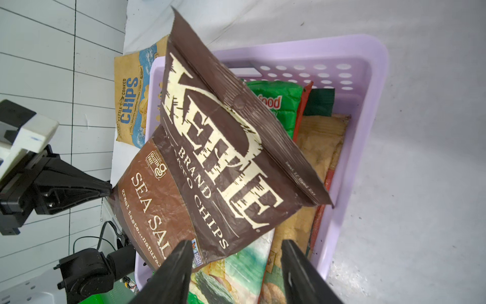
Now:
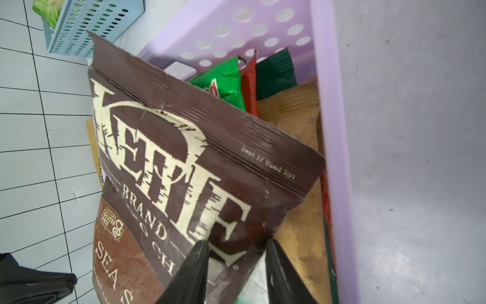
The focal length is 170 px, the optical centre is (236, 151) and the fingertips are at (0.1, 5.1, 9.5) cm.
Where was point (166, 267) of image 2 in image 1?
[202, 214]
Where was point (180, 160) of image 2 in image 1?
[240, 154]
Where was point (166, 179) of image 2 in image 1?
[223, 161]
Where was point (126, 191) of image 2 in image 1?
[183, 153]
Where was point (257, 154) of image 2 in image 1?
[295, 170]
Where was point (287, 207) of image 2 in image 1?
[305, 206]
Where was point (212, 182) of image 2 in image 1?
[260, 177]
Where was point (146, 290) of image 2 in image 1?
[177, 221]
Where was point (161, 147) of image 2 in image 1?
[227, 139]
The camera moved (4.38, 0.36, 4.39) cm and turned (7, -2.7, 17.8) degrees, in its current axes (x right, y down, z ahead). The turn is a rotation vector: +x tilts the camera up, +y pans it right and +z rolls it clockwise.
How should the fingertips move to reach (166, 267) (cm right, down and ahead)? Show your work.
Match in image 1: (202, 214)
Lens distortion: small
With the camera's turn undone = (202, 214) rotated by (-7, 2.7, -17.8) degrees = (234, 245)
Shift in x = 234 − 166 = 68 px
Pixels from centre = 234 − 236 = -2 px
Depth = (focal length × move right − pixels from centre × move ahead) / shift = (170 × 4.38 − (-2) × 4.39) / 68 = (744.6 − (-8.78)) / 68 = 753.38 / 68 = 11.1 cm
Right of the camera ≈ -4.6 cm
Down from the camera ≈ 7.0 cm
Offset = (right, down, depth) − fingertips = (-4.6, 7.0, 11.1) − (0.1, 5.1, 9.5) = (-4.7, 1.9, 1.6) cm
Between the fingers? no
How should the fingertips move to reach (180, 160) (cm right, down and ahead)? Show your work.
Match in image 1: (240, 154)
Lens distortion: small
With the camera's turn undone = (240, 154) rotated by (-7, 2.7, -17.8) degrees = (252, 172)
Shift in x = 252 − 180 = 72 px
Pixels from centre = 252 − 236 = 16 px
Depth = (focal length × move right − pixels from centre × move ahead) / shift = (170 × 4.38 − 16 × 4.39) / 72 = (744.6 − 70.24) / 72 = 674.36 / 72 = 9.4 cm
Right of the camera = (x − centre x) × depth / focal length = (180 − 236) × 9.4 / 170 = -3.1 cm
Down from the camera = (y − centre y) × depth / focal length = (160 − 151) × 9.4 / 170 = 0.5 cm
Offset = (right, down, depth) − fingertips = (-3.1, 0.5, 9.4) − (0.1, 5.1, 9.5) = (-3.2, -4.6, -0.1) cm
Between the fingers? no
